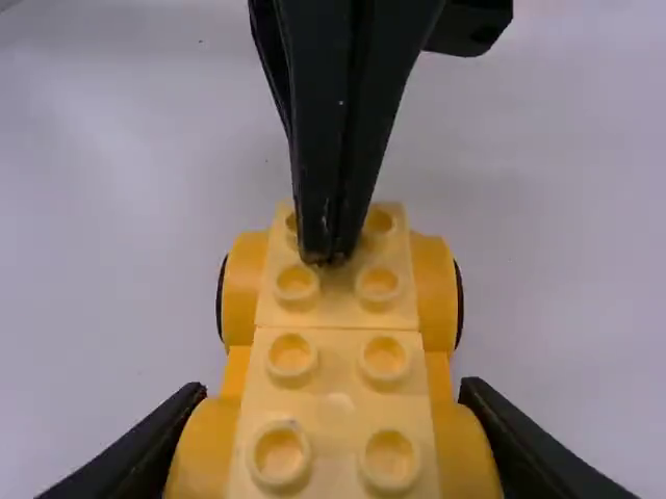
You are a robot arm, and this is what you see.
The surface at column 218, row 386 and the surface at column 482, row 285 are 88 millimeters apart.
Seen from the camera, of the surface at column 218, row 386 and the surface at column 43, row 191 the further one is the surface at column 43, row 191.
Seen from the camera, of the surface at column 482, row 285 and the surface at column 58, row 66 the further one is the surface at column 58, row 66.
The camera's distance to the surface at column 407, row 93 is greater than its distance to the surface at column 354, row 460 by 159 millimeters.
